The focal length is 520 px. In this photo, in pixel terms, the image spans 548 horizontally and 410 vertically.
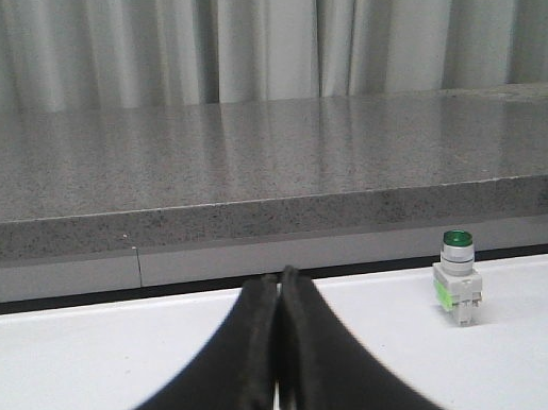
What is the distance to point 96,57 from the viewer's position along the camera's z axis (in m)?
1.084

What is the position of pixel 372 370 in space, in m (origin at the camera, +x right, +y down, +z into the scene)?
(0.015, 0.025, 0.079)

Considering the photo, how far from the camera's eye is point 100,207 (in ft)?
1.694

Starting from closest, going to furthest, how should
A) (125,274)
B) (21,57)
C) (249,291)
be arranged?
(249,291) → (125,274) → (21,57)

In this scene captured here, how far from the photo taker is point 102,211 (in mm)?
503

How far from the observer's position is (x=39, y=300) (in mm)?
528

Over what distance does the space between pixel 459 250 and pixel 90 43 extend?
2.985 ft

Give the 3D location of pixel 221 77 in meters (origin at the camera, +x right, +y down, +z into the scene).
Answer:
(-0.110, -0.270, 1.095)

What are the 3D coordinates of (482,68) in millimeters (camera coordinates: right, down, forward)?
(492, -323, 1228)

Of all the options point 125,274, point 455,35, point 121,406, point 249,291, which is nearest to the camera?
point 249,291

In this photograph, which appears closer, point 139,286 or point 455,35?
point 139,286

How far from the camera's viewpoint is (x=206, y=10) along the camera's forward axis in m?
1.067

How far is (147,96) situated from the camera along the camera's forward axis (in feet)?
3.658

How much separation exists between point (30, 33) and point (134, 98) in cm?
23.0

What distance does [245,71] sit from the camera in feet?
3.676

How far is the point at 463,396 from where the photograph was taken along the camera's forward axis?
0.384 meters

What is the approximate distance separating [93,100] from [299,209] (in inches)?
30.34

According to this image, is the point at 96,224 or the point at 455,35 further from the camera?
the point at 455,35

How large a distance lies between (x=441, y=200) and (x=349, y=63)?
669mm

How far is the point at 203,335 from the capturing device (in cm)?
47.2

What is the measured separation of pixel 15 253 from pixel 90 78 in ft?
2.311

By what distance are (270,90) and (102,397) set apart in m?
0.840

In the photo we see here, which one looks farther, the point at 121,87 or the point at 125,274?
the point at 121,87
